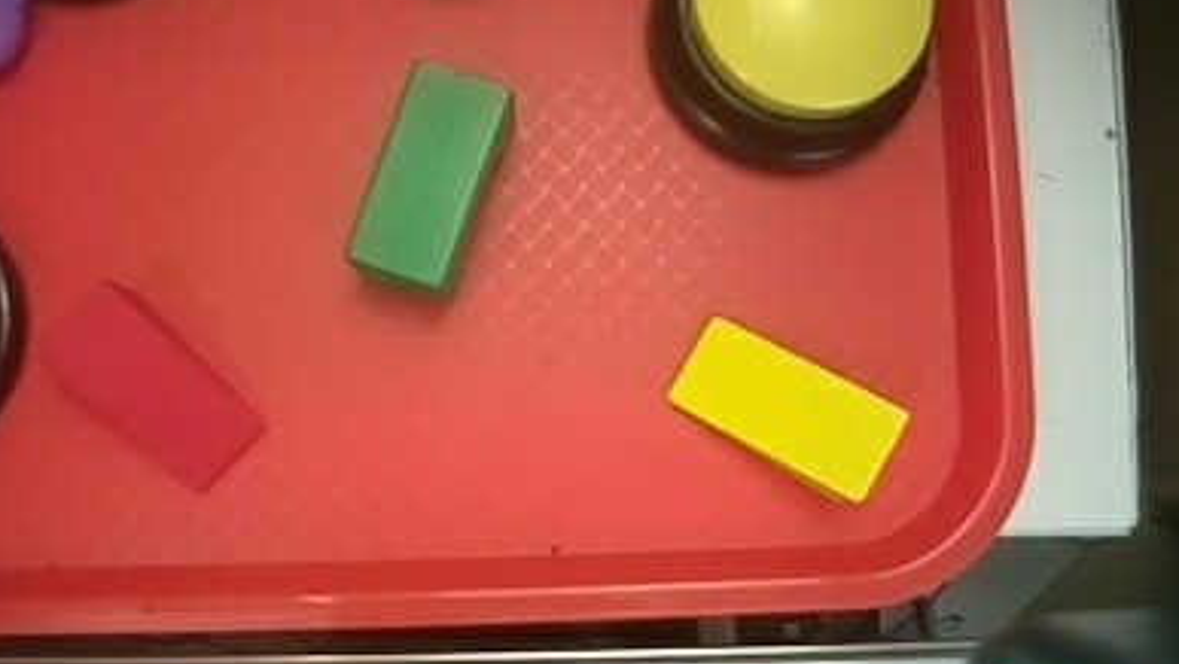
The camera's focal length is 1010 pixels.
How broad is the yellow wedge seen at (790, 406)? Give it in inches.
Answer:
1.2
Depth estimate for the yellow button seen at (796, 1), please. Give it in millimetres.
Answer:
282
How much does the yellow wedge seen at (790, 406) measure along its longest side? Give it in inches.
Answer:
2.6
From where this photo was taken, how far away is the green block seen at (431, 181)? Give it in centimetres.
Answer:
28.3
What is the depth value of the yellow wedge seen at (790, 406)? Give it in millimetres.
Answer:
296
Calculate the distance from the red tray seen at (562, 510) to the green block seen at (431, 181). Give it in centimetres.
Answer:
10.4
